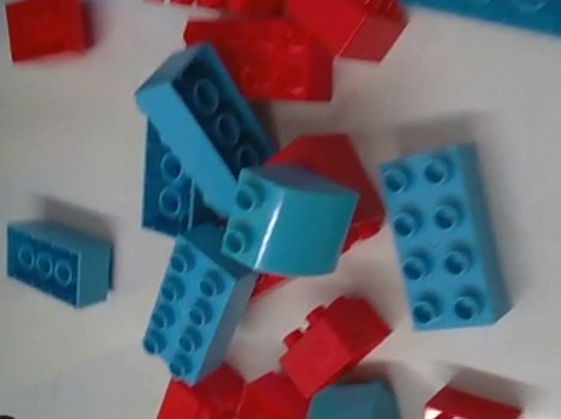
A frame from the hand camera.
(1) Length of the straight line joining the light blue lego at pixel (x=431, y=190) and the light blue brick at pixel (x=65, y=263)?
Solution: 211 mm
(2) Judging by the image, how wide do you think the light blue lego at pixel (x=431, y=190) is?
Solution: 34 mm
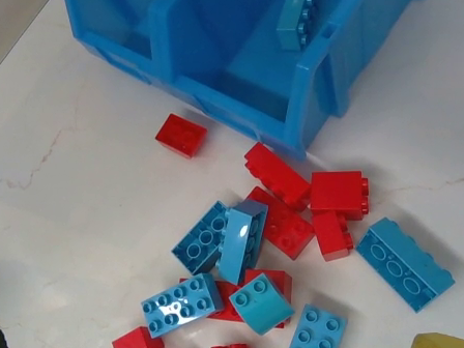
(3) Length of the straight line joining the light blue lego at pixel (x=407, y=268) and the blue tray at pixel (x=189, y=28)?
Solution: 274 mm
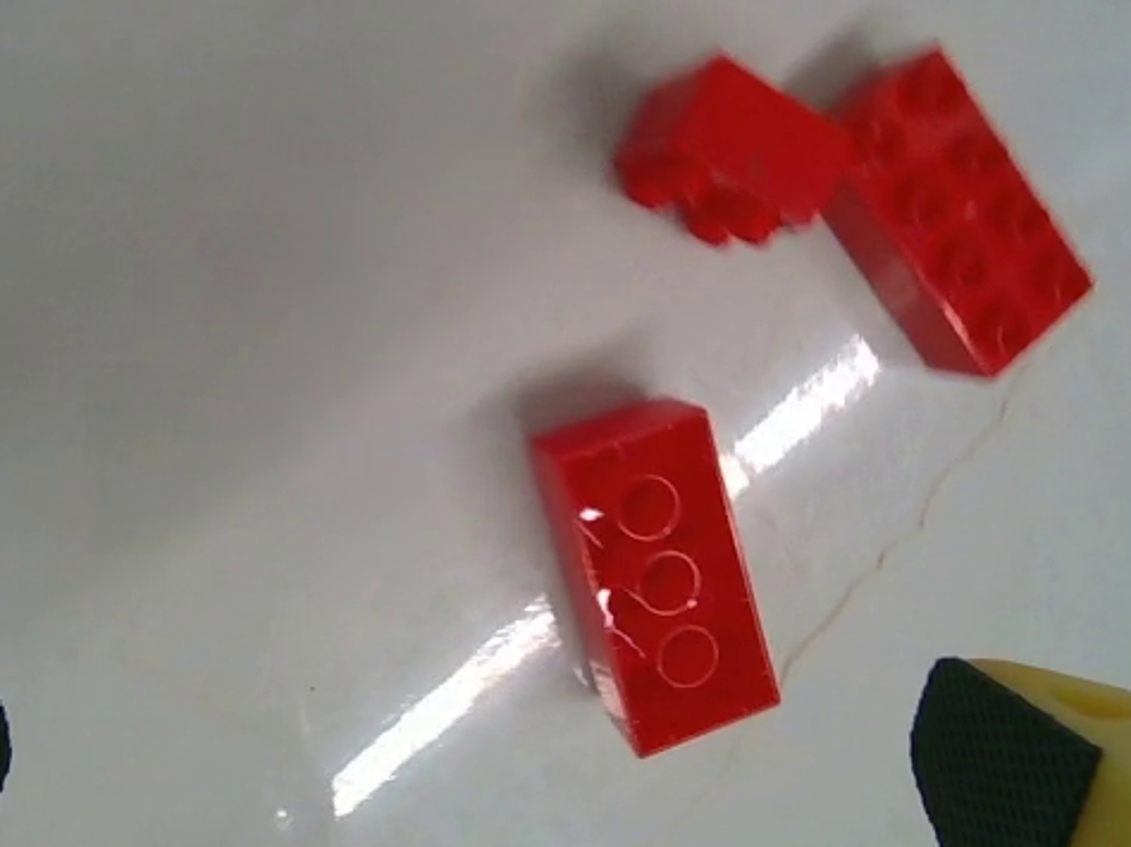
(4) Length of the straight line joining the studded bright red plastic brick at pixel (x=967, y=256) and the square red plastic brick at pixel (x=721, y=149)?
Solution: 64 mm
